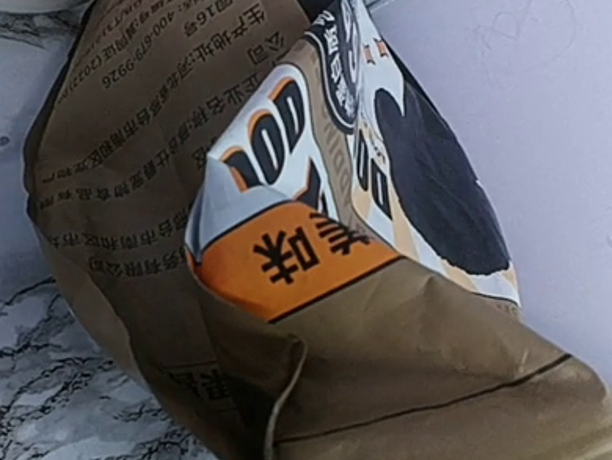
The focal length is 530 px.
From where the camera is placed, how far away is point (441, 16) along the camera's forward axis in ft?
2.280

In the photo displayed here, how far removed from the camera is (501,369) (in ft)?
0.255

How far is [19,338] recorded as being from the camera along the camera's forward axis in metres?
0.191

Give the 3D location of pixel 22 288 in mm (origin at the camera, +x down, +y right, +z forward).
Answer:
(23, -119, 201)

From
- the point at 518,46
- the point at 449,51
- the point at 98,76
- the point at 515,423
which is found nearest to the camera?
the point at 515,423

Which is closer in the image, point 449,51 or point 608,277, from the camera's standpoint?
point 608,277

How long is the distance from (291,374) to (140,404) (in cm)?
16.5

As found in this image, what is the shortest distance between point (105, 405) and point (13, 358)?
4.7 centimetres

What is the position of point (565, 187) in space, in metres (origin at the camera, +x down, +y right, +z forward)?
(-0.058, 0.326, 0.613)

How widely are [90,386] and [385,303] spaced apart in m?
0.171

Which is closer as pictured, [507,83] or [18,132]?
[18,132]

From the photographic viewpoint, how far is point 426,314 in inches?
3.32

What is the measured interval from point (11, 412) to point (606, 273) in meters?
0.637

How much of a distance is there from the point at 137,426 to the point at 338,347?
17.1cm

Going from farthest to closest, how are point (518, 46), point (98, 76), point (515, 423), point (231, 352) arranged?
point (518, 46), point (98, 76), point (231, 352), point (515, 423)

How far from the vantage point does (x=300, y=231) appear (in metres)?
0.094

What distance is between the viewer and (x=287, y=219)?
96 millimetres

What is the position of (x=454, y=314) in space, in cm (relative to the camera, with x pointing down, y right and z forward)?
(1.4, 2.4, 8.4)

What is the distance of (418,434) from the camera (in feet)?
0.245

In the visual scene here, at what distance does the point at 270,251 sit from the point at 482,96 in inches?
25.59

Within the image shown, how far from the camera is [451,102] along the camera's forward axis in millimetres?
694

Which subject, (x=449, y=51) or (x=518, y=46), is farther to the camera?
(x=449, y=51)

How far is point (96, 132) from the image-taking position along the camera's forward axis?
0.162 m
